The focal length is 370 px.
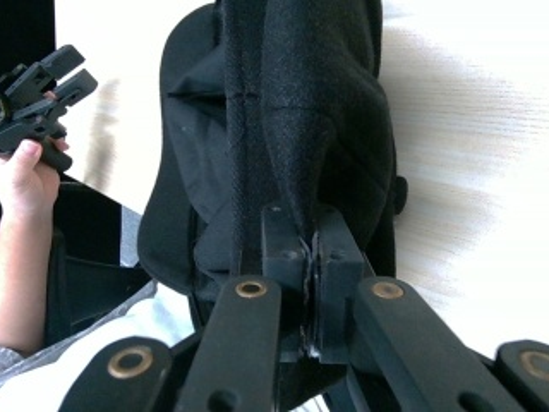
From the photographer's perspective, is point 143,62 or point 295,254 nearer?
point 295,254

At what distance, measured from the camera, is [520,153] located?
0.601ft

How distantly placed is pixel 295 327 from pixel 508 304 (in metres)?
0.16

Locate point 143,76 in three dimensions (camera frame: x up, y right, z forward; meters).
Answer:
(0.140, -0.142, 0.398)

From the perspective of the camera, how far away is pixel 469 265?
207 millimetres

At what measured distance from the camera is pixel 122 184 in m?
0.46

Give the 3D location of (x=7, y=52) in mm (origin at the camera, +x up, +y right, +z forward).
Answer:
(434, -753, 1025)

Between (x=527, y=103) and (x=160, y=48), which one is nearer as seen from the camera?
(x=527, y=103)

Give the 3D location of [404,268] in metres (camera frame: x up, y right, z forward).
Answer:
(-0.039, 0.080, 0.232)

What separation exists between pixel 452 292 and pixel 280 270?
0.563ft

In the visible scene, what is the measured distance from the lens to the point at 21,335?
464mm

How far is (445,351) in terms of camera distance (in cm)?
5.6

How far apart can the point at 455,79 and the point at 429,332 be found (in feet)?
0.58

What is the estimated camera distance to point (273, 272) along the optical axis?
0.263ft

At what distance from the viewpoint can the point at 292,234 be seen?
91 mm

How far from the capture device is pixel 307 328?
0.286 ft

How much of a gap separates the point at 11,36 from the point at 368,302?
1.31 metres

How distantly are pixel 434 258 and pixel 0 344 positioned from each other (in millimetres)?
513

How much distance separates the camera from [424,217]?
21.9cm

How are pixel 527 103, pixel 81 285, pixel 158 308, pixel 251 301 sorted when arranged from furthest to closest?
1. pixel 81 285
2. pixel 158 308
3. pixel 527 103
4. pixel 251 301

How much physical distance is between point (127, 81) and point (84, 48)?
0.12m

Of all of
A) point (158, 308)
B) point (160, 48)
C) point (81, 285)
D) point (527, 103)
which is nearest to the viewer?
point (527, 103)

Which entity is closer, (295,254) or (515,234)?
(295,254)
